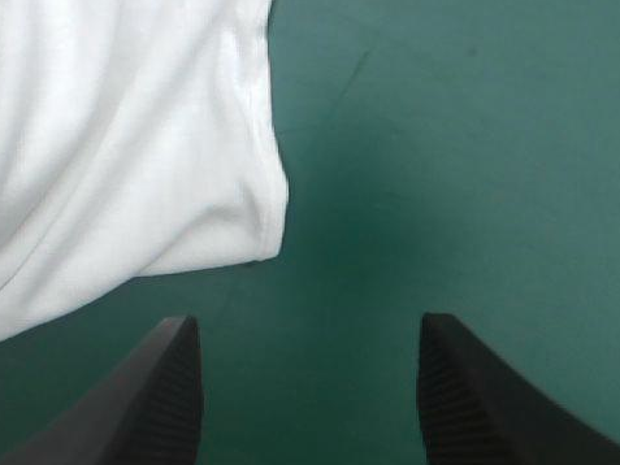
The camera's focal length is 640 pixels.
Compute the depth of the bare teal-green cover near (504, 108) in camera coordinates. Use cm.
22.1

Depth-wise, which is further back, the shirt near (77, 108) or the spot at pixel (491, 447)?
shirt near (77, 108)

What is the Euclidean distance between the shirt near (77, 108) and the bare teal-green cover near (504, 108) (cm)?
14.5

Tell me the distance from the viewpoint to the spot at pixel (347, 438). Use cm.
23.5

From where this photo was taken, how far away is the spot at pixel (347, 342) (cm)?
23.2

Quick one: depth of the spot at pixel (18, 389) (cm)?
24.0

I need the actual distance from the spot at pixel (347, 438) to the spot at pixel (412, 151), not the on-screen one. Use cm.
10.5

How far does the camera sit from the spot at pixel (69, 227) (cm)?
21.9

